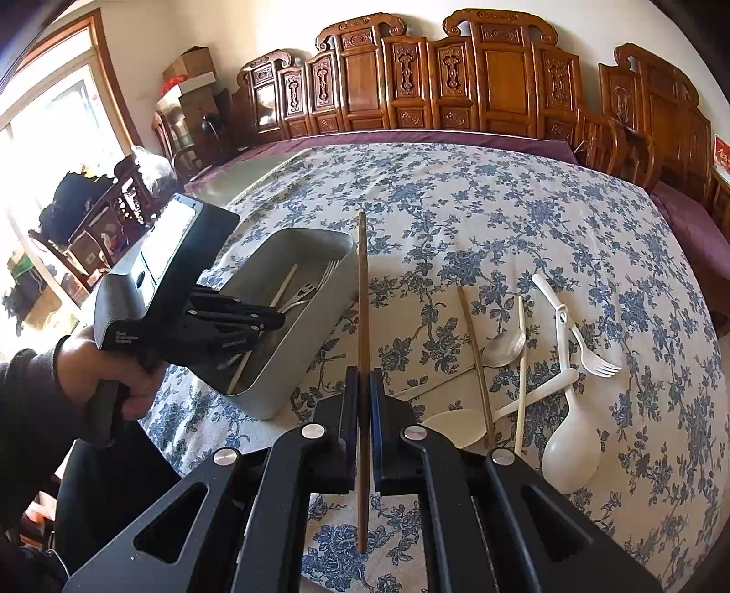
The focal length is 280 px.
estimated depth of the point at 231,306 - 241 millimetres.
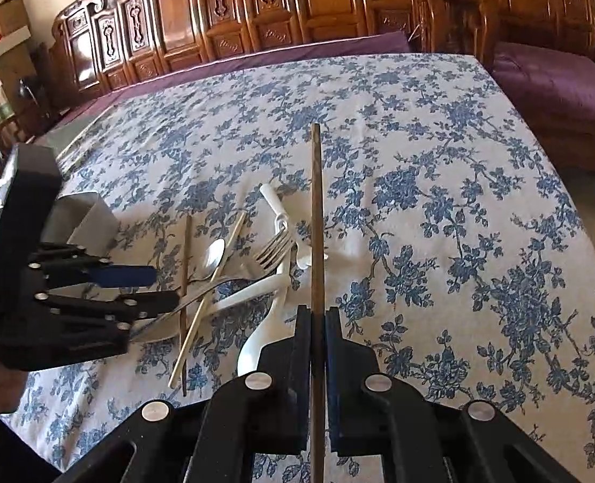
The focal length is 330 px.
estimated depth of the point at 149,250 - 344 millimetres.
